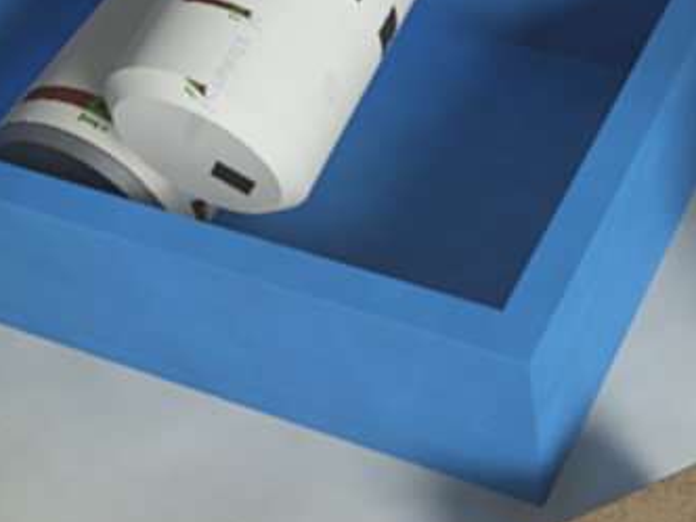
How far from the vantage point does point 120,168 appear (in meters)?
0.50

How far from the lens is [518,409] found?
438 millimetres

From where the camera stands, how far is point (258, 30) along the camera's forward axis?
456 mm

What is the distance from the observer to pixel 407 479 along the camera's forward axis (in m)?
0.49

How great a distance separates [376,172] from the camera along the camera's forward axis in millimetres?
571

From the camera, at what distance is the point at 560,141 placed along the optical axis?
0.57m

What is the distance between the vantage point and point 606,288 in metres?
0.47

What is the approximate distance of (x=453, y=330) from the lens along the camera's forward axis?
428mm

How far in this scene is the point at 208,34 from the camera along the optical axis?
0.45 metres

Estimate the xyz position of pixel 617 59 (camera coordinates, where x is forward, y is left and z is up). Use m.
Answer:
(0.585, -0.101, 0.076)
